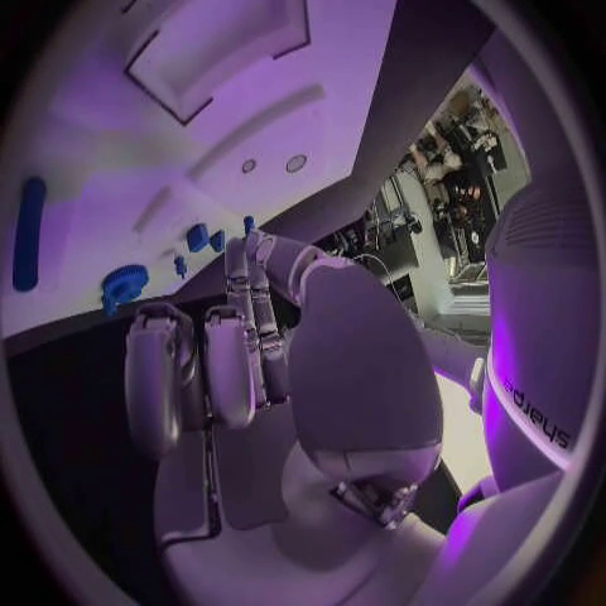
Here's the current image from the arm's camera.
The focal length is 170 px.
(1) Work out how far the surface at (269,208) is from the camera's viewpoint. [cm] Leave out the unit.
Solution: 21.9
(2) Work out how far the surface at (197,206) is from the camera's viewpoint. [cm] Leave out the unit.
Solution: 13.4
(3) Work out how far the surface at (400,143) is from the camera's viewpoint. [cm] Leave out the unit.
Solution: 18.6
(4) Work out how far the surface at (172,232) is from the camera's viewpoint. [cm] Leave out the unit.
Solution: 14.3
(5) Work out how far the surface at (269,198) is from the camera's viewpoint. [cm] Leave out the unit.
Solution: 19.3
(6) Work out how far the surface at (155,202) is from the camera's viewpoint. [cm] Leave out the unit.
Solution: 9.8
